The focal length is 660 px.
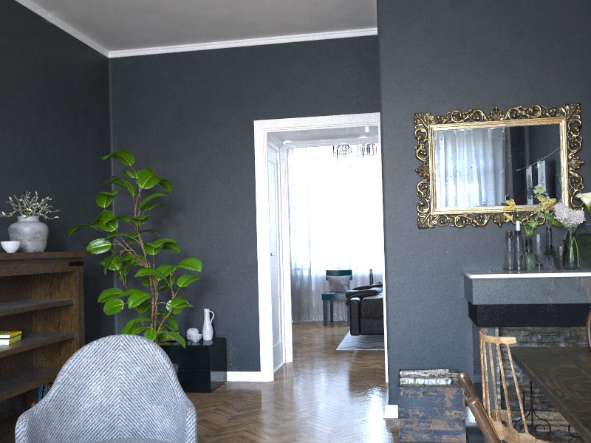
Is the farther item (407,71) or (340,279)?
(340,279)

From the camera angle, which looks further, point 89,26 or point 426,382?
point 89,26

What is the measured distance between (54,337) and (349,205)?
651 centimetres

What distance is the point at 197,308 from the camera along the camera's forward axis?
229 inches

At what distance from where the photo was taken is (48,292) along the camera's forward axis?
456cm

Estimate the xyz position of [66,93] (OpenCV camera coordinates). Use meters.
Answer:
(-1.84, -1.03, 5.26)

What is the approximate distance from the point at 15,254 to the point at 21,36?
6.01ft

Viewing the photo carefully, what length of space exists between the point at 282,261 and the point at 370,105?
1850mm

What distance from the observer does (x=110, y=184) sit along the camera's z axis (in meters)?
5.98

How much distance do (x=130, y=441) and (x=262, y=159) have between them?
3.51 m

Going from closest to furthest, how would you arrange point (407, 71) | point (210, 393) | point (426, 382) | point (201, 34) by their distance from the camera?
1. point (426, 382)
2. point (407, 71)
3. point (210, 393)
4. point (201, 34)

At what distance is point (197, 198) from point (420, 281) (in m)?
2.34

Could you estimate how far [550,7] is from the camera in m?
4.30

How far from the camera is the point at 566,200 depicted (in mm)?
4204

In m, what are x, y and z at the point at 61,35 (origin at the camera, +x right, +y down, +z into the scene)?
(-1.86, -1.48, 5.23)

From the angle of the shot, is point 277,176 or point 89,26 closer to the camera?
point 89,26

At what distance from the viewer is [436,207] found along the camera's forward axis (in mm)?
4352

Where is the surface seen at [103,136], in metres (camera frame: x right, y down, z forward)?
(-1.72, -0.77, 5.89)

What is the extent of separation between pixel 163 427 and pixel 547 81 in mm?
3248

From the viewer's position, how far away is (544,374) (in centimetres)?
208

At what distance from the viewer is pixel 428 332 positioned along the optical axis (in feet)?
14.3

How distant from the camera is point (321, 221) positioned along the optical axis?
1025cm

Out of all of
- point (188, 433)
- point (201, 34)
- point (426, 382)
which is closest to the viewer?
point (188, 433)
